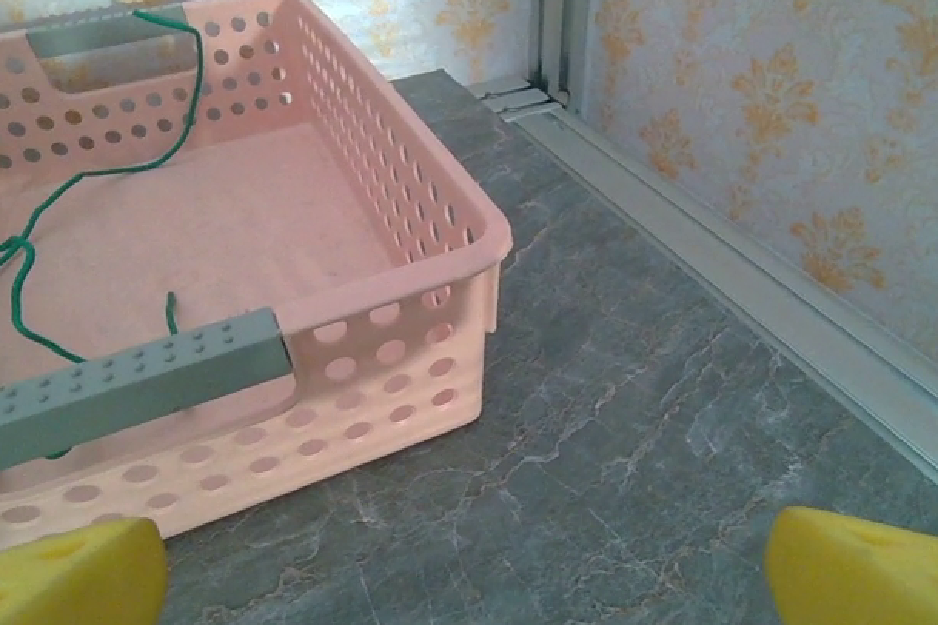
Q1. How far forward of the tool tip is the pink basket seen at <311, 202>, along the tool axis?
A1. 24.8 centimeters

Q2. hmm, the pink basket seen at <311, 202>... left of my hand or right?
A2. left

